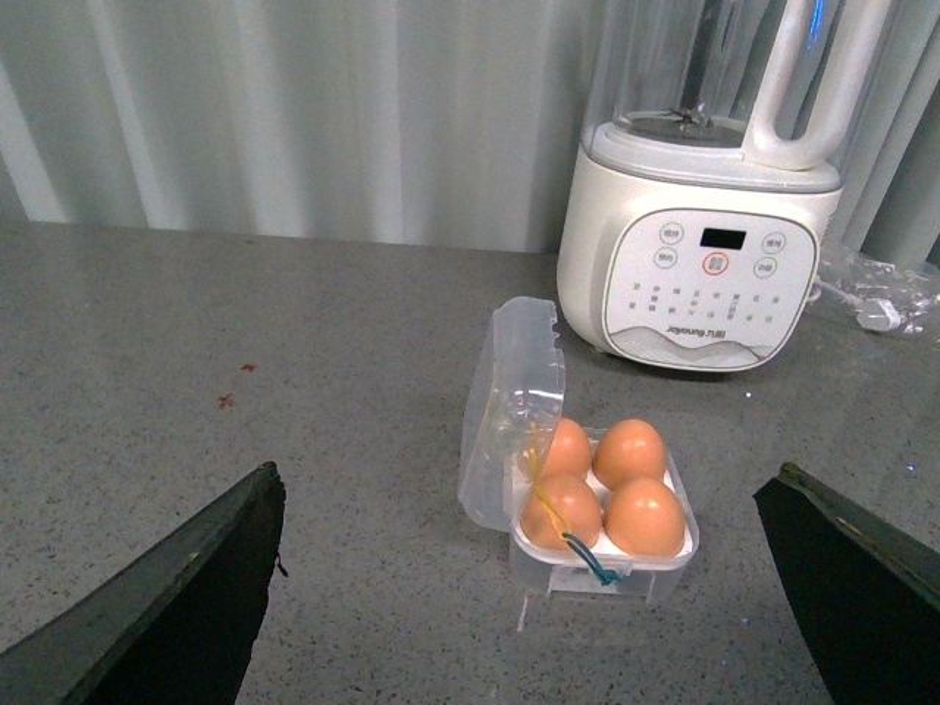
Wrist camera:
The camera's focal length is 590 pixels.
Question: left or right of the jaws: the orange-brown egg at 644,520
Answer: right

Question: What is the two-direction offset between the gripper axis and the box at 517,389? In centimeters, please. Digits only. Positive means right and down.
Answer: [1.1, 5.9]

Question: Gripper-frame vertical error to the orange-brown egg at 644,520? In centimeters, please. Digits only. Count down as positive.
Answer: 14.3

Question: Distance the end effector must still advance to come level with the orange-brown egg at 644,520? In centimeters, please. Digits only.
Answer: 13.3

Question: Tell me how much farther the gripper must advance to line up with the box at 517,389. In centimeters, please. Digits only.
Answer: 12.2

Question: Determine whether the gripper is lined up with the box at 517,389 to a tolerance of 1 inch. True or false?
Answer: false

